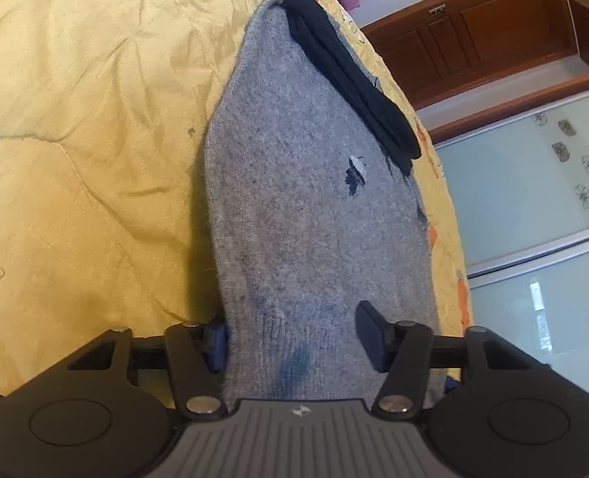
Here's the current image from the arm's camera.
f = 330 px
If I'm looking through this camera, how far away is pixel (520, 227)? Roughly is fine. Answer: 1.05 m.
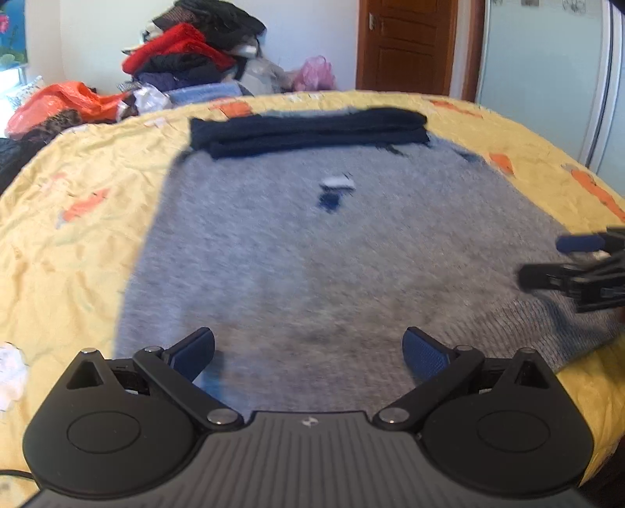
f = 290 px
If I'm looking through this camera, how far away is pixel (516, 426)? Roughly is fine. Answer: 0.04 m.
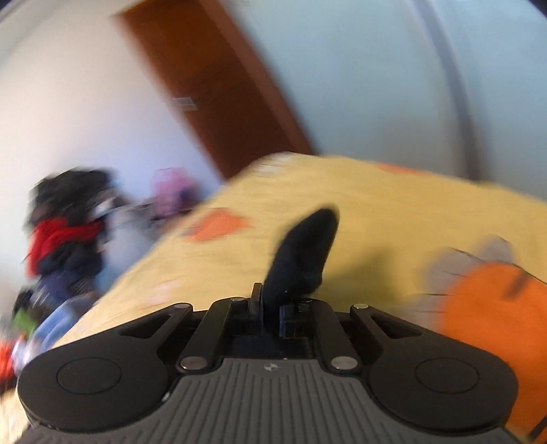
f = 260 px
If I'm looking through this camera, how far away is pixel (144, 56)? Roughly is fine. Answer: 1.59 m.
